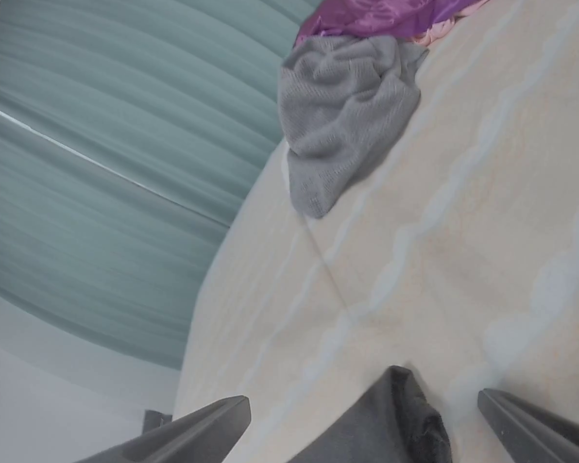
> What's the depth to pixel (201, 325) in cm? Round it. Digits only.
80
> Is pixel (165, 165) less than 250cm away from where the picture was taken? (Y/N)
Y
> Which is farther away in this picture, pixel (512, 165) or pixel (150, 233)?
pixel (150, 233)
> Which one's further back, pixel (165, 123) or pixel (536, 353)?
pixel (165, 123)
> Give the depth of pixel (360, 426) relative to the camera. (in cm) Round it. Digits only.
9
> Pixel (360, 426) and pixel (165, 165): distance in cm? Round it. Digits only.
164
> How far are pixel (201, 325) and pixel (165, 123) from each other in cm? Round it. Digits only.
113
